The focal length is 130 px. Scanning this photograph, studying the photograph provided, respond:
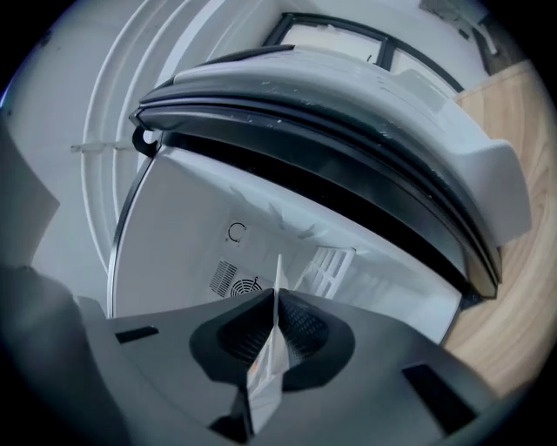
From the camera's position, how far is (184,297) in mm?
274

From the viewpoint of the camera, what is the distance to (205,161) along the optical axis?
10.5cm

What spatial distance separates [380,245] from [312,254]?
19.5 cm

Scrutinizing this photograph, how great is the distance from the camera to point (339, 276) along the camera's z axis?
0.12m

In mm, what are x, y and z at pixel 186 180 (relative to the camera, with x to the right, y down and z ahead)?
(-127, -63, 156)

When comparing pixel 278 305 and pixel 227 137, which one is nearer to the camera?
pixel 227 137

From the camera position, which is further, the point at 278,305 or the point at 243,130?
the point at 278,305

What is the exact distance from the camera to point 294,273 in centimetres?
28.3

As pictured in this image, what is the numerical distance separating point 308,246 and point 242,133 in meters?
0.25

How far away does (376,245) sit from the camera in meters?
0.09

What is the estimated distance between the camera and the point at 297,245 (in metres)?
0.28

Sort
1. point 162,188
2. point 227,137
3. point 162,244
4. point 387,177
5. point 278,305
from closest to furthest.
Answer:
point 387,177, point 227,137, point 278,305, point 162,188, point 162,244

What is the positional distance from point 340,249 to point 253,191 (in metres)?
0.11

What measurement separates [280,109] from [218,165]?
7.6 centimetres

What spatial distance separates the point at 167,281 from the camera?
0.650ft

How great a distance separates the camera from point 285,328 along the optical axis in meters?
0.09

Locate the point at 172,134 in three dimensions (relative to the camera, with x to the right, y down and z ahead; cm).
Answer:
(-11.0, -9.6, 9.9)

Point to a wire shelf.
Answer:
(332, 264)
